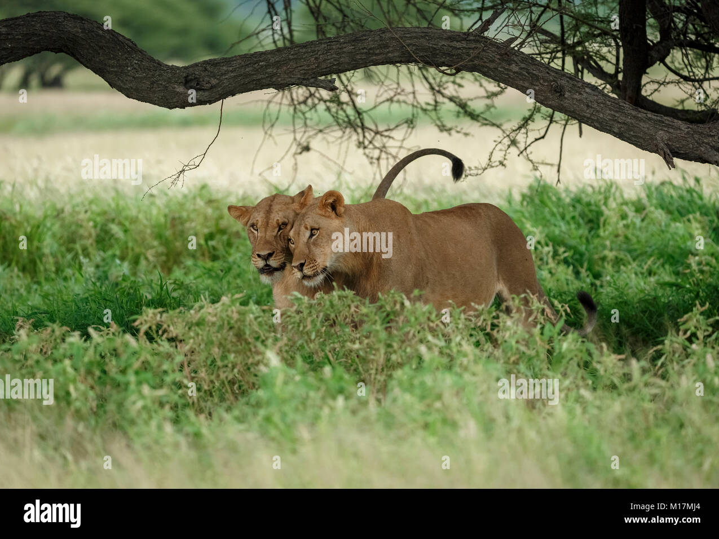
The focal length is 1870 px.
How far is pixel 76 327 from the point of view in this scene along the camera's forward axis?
1320cm

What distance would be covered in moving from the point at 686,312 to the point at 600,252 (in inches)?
146

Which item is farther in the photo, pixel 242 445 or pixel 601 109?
pixel 601 109

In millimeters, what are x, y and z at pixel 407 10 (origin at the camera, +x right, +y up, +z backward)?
(389, 2075, -15015)

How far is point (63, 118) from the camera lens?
66.8m

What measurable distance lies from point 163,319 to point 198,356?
30 cm

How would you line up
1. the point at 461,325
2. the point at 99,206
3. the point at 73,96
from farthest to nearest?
1. the point at 73,96
2. the point at 99,206
3. the point at 461,325

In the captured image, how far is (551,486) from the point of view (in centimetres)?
740

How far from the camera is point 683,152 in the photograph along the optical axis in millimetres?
11294

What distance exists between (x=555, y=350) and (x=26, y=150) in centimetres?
2973

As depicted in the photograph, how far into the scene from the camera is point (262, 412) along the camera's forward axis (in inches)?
311

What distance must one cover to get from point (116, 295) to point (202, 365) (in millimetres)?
4156

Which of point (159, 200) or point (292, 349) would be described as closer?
point (292, 349)

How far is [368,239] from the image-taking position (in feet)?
35.0

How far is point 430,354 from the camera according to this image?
339 inches

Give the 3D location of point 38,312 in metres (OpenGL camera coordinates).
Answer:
(-2.25, -0.30, -13.11)

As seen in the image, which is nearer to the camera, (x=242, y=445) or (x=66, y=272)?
(x=242, y=445)

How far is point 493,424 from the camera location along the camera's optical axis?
8038 millimetres

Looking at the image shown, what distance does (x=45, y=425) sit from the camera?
355 inches

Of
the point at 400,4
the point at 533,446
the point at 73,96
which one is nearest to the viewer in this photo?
the point at 533,446

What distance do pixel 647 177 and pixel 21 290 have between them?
8.48 m
